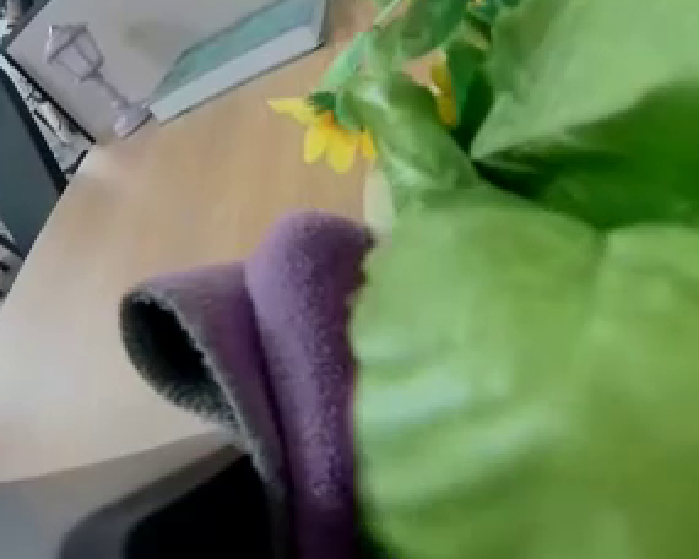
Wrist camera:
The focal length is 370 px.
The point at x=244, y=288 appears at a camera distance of 3.8 in.
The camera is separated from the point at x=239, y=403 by 3.1 in.
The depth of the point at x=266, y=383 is 3.3 in.
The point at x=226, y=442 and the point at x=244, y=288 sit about 1.6 in from each other.
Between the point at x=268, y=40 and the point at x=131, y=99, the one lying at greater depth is the point at x=131, y=99.
